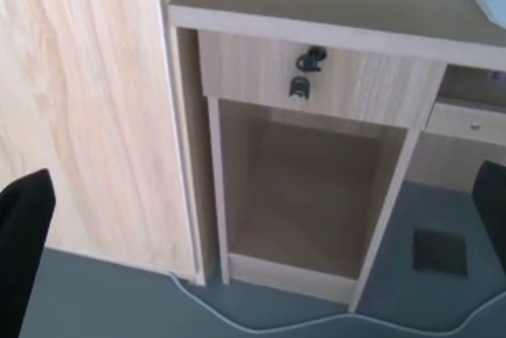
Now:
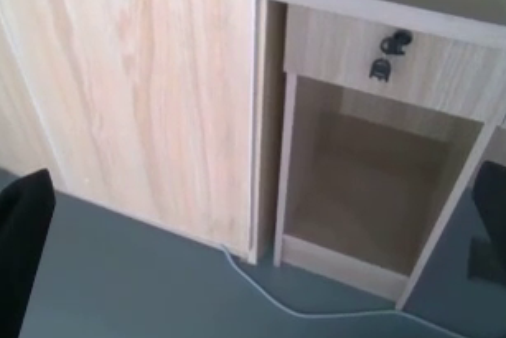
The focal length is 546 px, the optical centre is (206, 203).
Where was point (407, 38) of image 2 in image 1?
[322, 54]
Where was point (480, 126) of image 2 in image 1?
[405, 132]
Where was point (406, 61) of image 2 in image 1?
[323, 77]
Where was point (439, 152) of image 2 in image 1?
[371, 157]
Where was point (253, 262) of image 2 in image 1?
[201, 284]
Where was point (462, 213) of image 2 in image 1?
[401, 212]
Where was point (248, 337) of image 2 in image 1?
out of view
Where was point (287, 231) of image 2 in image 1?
[232, 250]
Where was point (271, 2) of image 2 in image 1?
[180, 29]
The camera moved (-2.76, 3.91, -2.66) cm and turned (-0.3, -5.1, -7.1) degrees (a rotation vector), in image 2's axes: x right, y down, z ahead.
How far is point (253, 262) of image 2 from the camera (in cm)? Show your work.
Match in image 1: (201, 284)
Lens distortion: small
Without the rotation = (201, 284) rotated by (0.3, 5.1, 7.1) degrees = (240, 283)
Shift in y = 283 - 262 = 21 px
Pixels from centre = 283 - 203 = 80 px
Depth = (focal length * move down - pixels from centre * move ahead) / shift = (546 * 3.91 - 80 * (-2.66)) / 21 = (2134.86 - (-212.8)) / 21 = 2347.66 / 21 = 111.8 cm
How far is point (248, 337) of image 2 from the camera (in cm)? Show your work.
Match in image 1: out of view, so can't triangulate
Depth ≈ 103.0 cm
